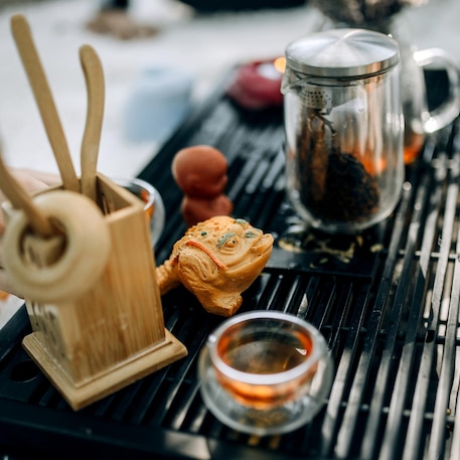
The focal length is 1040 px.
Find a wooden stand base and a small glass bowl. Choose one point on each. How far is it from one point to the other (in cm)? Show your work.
Wooden stand base: pixel (109, 375), depth: about 54.6 cm
Small glass bowl: pixel (265, 372), depth: about 53.0 cm
Offset across the image: about 8.3 cm
Depth offset = 54.6 - 53.0 = 1.6 cm
Straight-line distance = sqrt(offset across the image^2 + depth offset^2) = sqrt(8.3^2 + 1.6^2) = 8.5 cm
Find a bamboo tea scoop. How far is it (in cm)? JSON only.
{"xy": [43, 101], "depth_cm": 49.9}
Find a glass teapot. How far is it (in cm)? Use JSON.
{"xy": [343, 129], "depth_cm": 64.4}
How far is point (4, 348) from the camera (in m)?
0.580
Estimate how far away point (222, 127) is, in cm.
84.4
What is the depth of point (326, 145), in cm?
64.9
